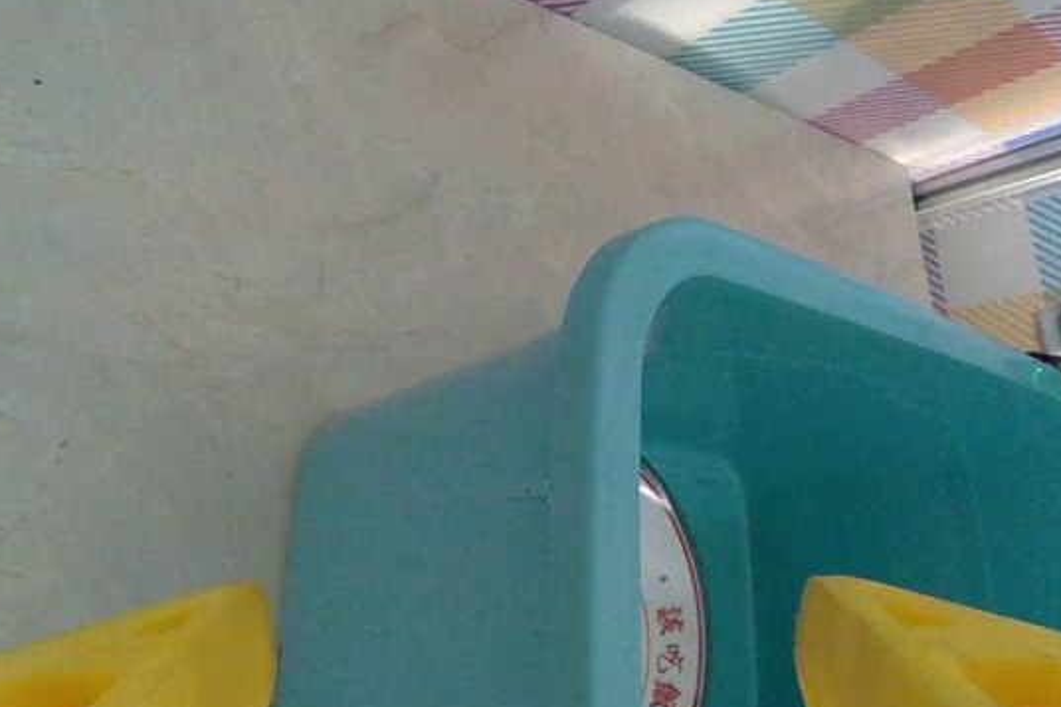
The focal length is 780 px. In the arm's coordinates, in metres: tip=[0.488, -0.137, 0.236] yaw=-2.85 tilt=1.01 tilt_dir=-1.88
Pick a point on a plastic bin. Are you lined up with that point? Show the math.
Plastic bin: pixel (830, 428)
Spot straight below the gripper: (82, 601)
Error right in the image ≈ 0.309 m
Error up in the image ≈ 0.079 m
Image right, in the arm's axes = (cos(yaw), sin(yaw)) = (cos(-2.85), sin(-2.85)) = (-0.958, -0.287)
Image up, in the arm's axes = (-sin(yaw), cos(yaw)) = (0.287, -0.958)
Move = error right · image right + error up · image up = 0.309 · (-0.958, -0.287) + 0.079 · (0.287, -0.958) = (-0.273, -0.164) m
New position = tip + move = (0.488, -0.137) + (-0.273, -0.164) = (0.215, -0.301) m
Distance to move = √((-0.273)² + (-0.164)²) = 0.318 m
Lined up (within 0.02 m)? 0.318 ≥ 0.02, so no
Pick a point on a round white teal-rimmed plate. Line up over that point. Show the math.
Round white teal-rimmed plate: pixel (672, 603)
Spot straight below the gripper: (82, 601)
Error right in the image ≈ 0.236 m
Error up in the image ≈ -0.004 m
Image right, in the arm's axes = (cos(yaw), sin(yaw)) = (cos(-2.85), sin(-2.85)) = (-0.958, -0.287)
Image up, in the arm's axes = (-sin(yaw), cos(yaw)) = (0.287, -0.958)
Move = error right · image right + error up · image up = 0.236 · (-0.958, -0.287) + (-0.004) · (0.287, -0.958) = (-0.227, -0.064) m
New position = tip + move = (0.488, -0.137) + (-0.227, -0.064) = (0.261, -0.201) m
Distance to move = √((-0.227)² + (-0.064)²) = 0.236 m
Lined up before the move (within 0.02 m)? 0.236 ≥ 0.02, so no
